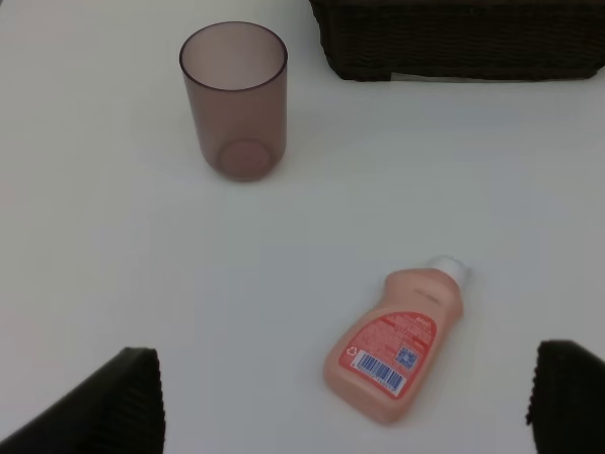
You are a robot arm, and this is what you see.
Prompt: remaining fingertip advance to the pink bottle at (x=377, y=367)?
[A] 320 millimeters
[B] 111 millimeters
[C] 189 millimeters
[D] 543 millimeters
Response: C

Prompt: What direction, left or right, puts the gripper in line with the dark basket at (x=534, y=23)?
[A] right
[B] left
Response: A

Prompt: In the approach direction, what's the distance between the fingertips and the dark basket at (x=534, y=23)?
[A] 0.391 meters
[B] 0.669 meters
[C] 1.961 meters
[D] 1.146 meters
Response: A

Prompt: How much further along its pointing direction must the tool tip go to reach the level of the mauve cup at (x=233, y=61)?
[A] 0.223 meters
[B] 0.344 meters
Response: B

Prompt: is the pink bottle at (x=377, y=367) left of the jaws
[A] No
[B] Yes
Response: A

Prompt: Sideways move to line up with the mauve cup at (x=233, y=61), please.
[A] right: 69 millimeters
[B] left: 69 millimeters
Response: B

